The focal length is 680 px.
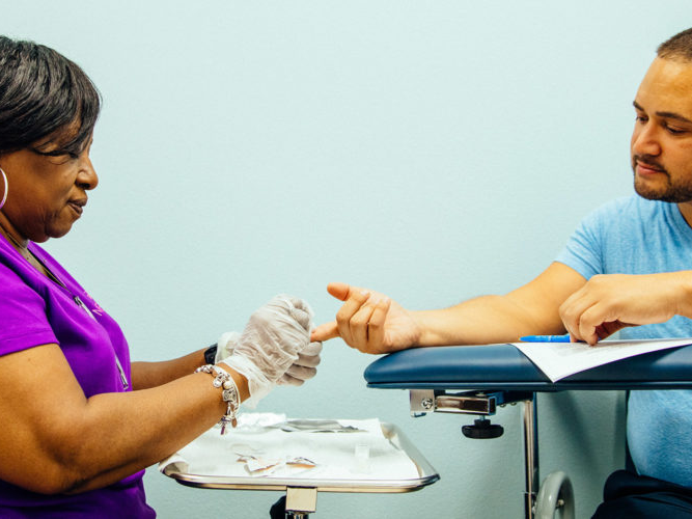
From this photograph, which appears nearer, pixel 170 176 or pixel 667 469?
pixel 667 469

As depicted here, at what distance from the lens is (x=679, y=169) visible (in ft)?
4.36

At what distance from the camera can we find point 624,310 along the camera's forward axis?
38.9 inches

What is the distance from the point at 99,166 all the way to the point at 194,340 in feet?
1.61

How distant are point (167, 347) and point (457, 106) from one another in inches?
36.4

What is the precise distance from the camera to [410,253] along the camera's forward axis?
168cm

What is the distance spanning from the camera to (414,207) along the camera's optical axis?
1681 mm

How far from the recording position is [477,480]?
5.50 ft

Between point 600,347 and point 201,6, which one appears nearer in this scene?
point 600,347

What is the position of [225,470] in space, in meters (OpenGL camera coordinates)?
(-0.18, -0.31, -1.01)

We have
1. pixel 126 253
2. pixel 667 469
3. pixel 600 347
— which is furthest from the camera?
pixel 126 253

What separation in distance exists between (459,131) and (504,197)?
197mm

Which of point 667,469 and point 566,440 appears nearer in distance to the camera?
point 667,469

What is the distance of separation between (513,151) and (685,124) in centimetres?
43

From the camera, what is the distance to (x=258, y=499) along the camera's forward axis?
1659 mm

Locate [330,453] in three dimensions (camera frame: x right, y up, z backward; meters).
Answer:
(-0.03, -0.32, -1.13)

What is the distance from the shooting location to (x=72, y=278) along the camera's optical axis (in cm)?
129

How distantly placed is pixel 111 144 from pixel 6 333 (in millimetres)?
922

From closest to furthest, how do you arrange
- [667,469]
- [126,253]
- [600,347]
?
1. [600,347]
2. [667,469]
3. [126,253]

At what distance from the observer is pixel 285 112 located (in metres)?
1.69

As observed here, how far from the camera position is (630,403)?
146 centimetres

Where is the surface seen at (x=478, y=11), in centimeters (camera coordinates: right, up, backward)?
(33, 61, -169)

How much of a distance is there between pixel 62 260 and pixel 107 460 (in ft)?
2.88
